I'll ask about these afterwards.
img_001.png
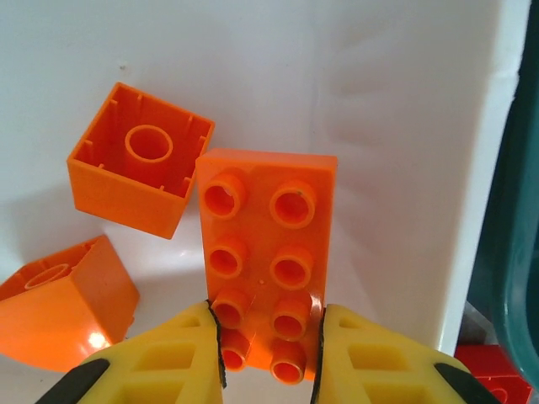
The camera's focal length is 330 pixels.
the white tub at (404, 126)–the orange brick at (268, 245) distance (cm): 4.7
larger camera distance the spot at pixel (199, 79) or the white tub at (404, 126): spot at pixel (199, 79)
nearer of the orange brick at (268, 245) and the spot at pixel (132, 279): orange brick at (268, 245)
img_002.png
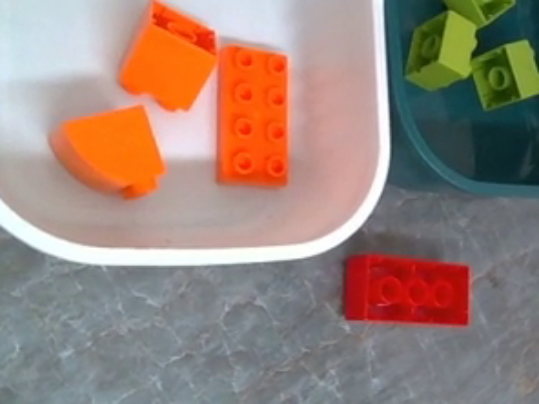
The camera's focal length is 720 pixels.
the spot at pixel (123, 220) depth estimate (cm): 30.9
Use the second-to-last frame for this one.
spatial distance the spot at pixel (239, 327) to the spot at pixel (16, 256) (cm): 8.9
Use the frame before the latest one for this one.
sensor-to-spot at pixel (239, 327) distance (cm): 8.4
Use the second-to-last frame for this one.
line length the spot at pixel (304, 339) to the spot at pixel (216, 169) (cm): 4.7
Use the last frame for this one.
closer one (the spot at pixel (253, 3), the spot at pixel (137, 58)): spot at pixel (137, 58)
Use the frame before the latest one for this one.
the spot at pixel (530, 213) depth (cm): 6.7
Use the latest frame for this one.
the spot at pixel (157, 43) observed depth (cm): 30.0
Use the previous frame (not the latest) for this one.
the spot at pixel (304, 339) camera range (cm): 8.2
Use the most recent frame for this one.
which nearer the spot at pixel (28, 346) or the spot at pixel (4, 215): spot at pixel (4, 215)
